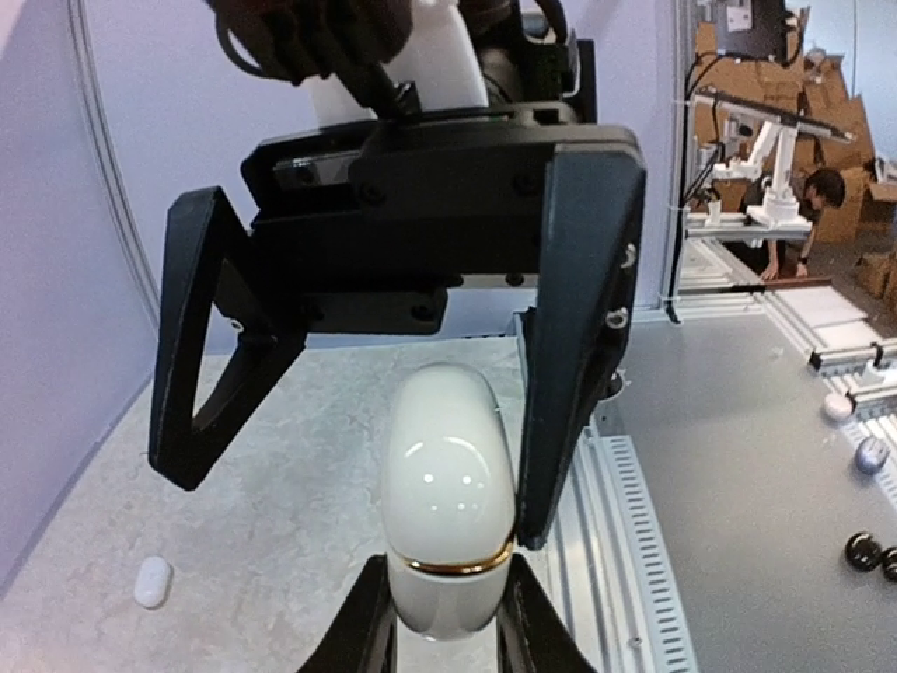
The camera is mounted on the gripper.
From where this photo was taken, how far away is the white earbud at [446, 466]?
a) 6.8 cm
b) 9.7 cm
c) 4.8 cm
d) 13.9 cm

a) 6.8 cm

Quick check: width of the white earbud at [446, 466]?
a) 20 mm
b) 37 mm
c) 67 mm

a) 20 mm

